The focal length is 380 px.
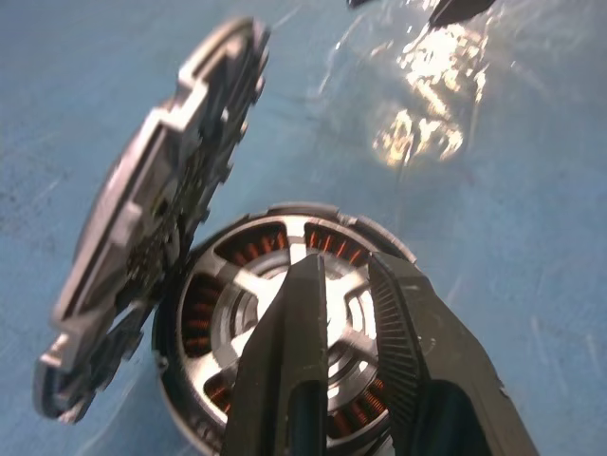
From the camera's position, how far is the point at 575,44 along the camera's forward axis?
0.293m

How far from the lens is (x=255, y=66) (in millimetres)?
95

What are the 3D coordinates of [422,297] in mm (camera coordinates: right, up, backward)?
(24, -13, -75)

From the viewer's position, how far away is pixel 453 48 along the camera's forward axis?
0.948 ft

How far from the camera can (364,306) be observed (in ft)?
0.405

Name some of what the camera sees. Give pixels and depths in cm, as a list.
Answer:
- lid (156, 204): 7.4 cm

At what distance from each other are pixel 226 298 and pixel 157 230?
46 mm

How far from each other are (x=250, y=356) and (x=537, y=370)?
129 mm

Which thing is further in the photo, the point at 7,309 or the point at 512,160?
the point at 512,160

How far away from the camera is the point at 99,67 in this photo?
0.858 feet

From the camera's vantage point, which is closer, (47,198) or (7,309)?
(7,309)

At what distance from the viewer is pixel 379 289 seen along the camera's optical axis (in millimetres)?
87

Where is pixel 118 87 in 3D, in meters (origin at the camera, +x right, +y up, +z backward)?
(-0.125, 0.096, -0.248)

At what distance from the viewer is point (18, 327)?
15.1cm

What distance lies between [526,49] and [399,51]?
102mm

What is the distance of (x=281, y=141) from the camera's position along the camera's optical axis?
221 mm
